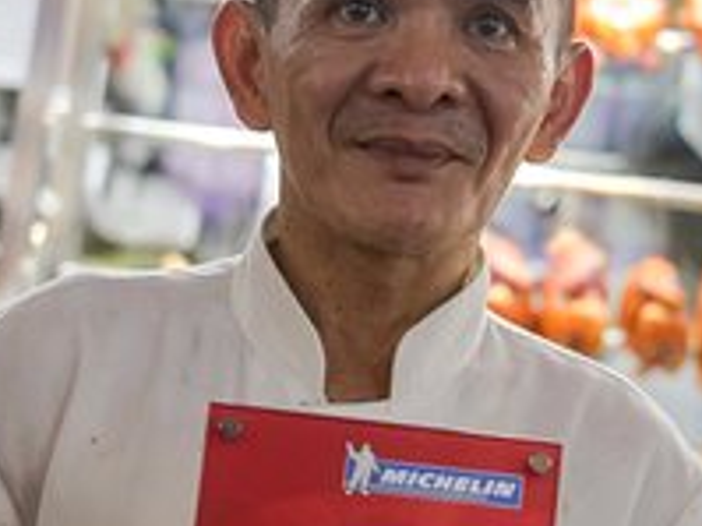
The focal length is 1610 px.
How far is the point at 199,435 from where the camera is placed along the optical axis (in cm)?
124

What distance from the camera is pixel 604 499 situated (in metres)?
1.27

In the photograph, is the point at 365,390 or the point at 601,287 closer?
the point at 365,390

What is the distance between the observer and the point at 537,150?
1.36 meters

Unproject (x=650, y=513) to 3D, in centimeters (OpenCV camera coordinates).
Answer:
(24, 20, 129)

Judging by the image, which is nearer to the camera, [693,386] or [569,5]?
[569,5]

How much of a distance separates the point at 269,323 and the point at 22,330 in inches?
7.8

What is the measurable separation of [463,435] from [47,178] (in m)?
2.87

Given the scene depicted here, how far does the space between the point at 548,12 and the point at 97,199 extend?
317cm

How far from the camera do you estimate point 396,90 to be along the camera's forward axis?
46.2 inches

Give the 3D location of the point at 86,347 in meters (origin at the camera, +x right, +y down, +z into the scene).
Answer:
(-0.21, 0.07, 1.27)

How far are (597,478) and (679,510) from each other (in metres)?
0.08

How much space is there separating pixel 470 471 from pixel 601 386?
1.19 ft

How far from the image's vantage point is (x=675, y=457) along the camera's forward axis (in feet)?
4.33

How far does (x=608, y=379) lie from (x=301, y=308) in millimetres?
270

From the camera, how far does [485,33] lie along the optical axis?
1.22 meters

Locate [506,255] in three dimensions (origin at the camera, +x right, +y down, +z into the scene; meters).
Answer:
(0.40, -0.02, 4.11)

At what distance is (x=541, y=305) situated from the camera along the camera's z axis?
411 centimetres

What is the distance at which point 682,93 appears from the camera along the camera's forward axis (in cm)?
457

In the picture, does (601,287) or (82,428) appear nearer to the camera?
(82,428)

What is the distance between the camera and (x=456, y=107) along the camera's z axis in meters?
1.19
